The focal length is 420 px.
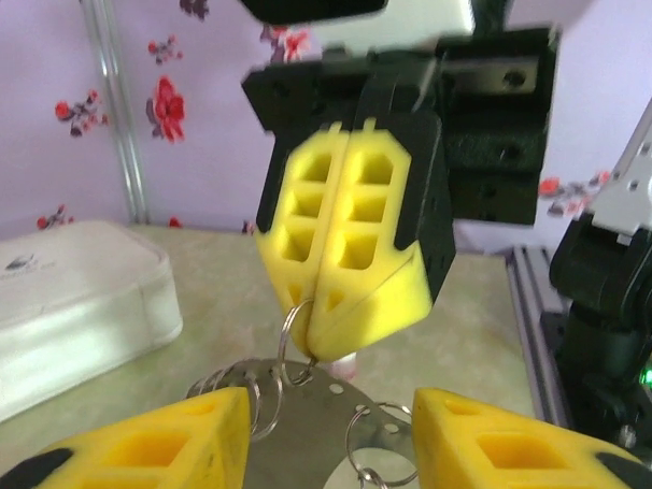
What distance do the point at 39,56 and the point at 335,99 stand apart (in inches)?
29.09

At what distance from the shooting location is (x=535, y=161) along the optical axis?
13.5 centimetres

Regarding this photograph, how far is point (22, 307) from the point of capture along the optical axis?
376 millimetres

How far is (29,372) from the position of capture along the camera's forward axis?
0.38 m

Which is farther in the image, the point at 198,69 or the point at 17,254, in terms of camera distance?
the point at 198,69

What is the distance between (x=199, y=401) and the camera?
8.2cm

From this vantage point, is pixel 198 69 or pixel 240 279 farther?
pixel 198 69

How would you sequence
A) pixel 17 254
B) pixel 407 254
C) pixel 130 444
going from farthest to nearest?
pixel 17 254 > pixel 407 254 > pixel 130 444

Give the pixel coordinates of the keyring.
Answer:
[283,342]

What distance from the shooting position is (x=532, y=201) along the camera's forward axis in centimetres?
14.6

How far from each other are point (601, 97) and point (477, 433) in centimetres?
67.3

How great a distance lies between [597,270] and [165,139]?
755 mm

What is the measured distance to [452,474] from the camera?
6.7 cm

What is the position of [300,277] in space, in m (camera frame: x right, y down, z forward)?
(-0.007, 0.009, 0.117)

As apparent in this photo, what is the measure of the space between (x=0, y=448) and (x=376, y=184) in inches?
15.95

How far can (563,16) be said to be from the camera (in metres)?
0.56

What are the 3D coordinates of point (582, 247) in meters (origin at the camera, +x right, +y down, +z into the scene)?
(0.215, 0.003, 0.353)

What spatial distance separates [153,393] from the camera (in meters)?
0.40

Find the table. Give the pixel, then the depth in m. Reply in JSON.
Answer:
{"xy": [212, 315], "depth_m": 0.529}
